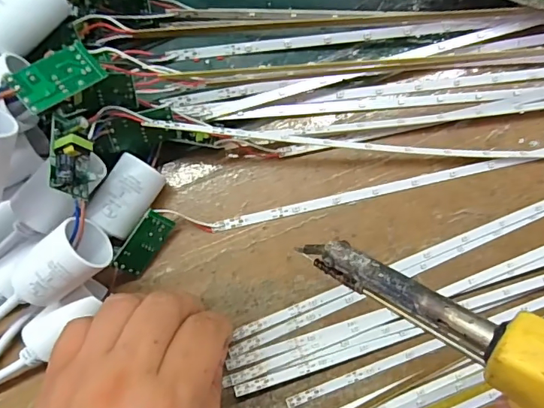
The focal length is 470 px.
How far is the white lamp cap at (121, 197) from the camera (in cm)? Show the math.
Opposite edges: (148, 164), (102, 230)
Real size ≈ 4.6 cm
Apparent size = √((148 − 102)² + (230 − 164)²) = 80 px
Distance from the camera = focal length × real size ÷ apparent size = 470 × 4.6 ÷ 80 = 27.0 cm
